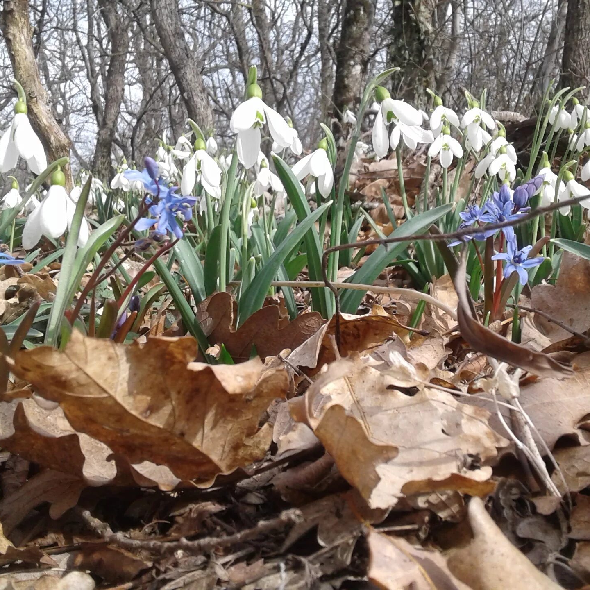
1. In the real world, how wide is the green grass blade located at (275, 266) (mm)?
9 millimetres
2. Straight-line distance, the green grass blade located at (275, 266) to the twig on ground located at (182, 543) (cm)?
19.3 centimetres
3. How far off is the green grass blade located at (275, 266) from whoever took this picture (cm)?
39.6 centimetres
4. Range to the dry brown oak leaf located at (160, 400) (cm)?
23.5 centimetres
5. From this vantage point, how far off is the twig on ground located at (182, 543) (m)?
0.225 metres
